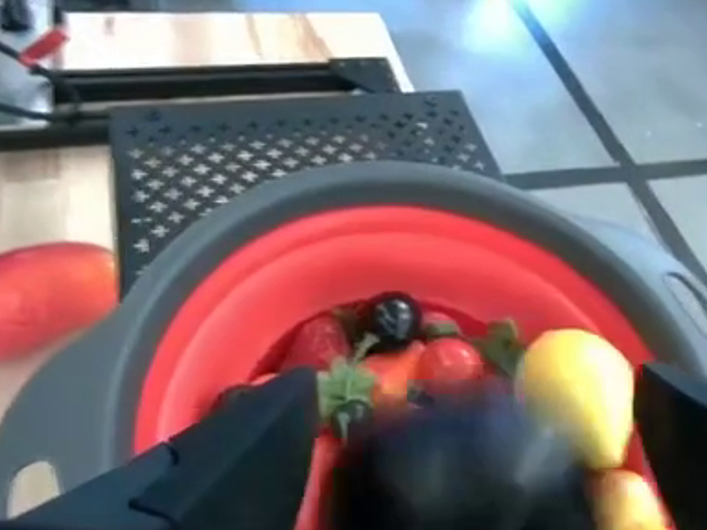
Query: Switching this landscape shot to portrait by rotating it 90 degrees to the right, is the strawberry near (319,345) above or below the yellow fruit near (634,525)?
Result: above
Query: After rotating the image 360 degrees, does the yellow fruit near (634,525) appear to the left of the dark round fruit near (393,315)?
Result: no
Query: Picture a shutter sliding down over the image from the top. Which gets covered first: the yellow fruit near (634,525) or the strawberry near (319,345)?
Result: the strawberry
